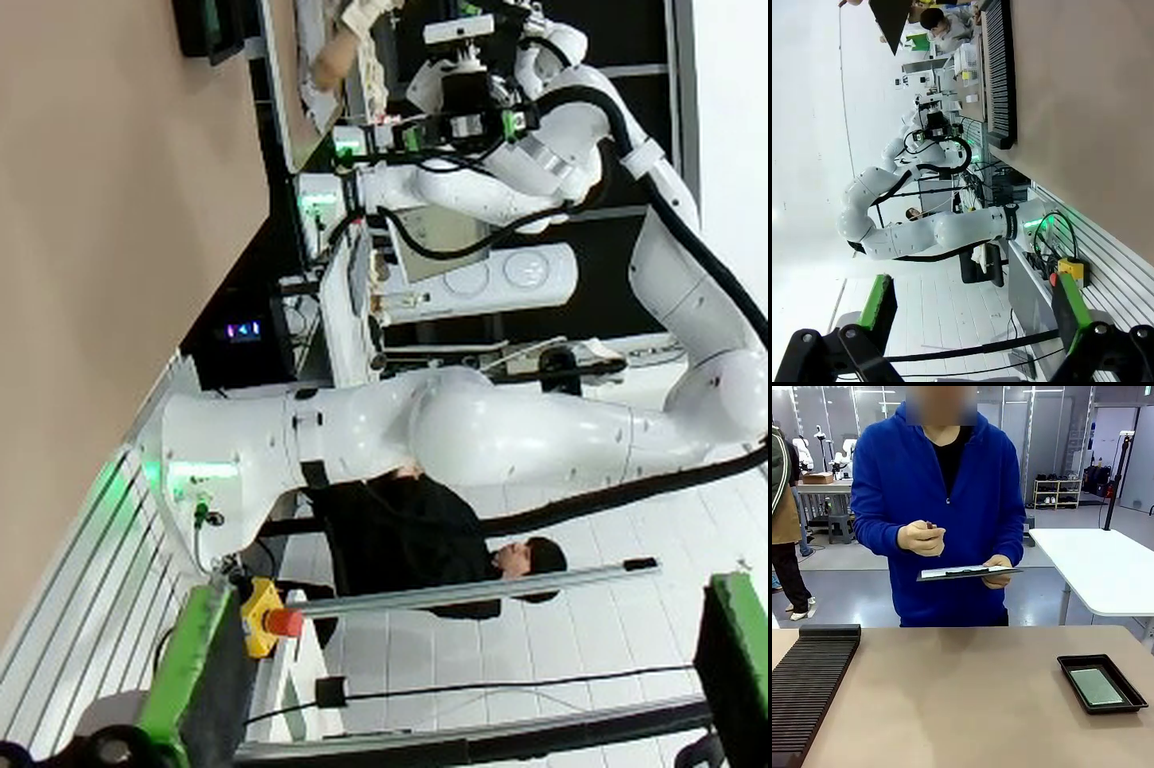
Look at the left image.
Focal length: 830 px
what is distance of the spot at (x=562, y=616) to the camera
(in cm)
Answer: It's 341.5 centimetres away.
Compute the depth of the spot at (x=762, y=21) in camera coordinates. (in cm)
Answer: Around 403.5 centimetres.
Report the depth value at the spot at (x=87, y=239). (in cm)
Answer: Somewhere near 48.7 centimetres.
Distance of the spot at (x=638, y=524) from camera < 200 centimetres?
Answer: No.
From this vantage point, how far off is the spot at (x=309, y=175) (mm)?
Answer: About 1975 millimetres.
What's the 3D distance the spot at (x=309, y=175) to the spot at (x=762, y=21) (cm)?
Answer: About 345.6 centimetres.
